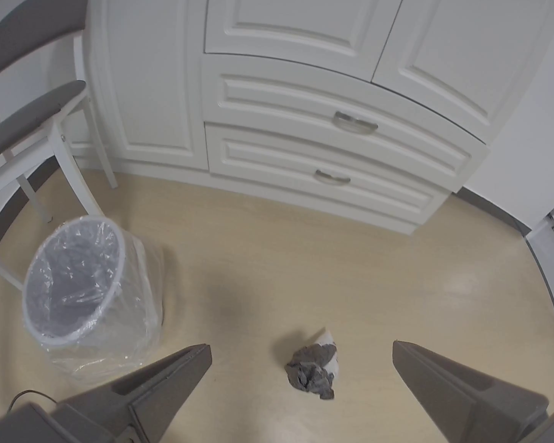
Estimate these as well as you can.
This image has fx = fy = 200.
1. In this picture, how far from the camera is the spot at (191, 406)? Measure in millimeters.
Around 287 millimeters.
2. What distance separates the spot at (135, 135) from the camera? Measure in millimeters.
About 599 millimeters from the camera.
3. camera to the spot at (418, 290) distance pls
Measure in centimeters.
53.5 centimeters.
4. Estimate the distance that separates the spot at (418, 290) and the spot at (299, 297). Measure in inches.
16.4 inches
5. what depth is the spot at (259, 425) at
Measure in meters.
The depth is 0.276 meters.
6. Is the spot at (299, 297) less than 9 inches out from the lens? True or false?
False.
